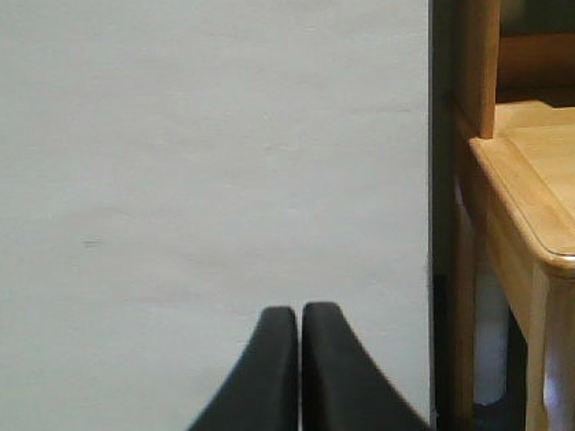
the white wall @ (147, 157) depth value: 0.862 metres.
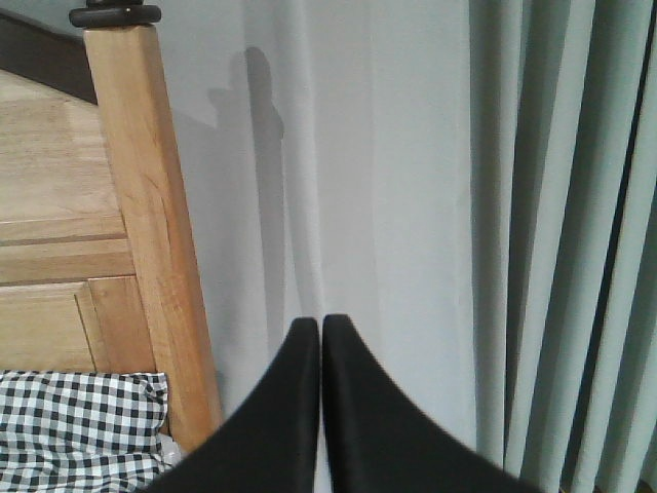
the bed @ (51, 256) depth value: 0.649 metres.
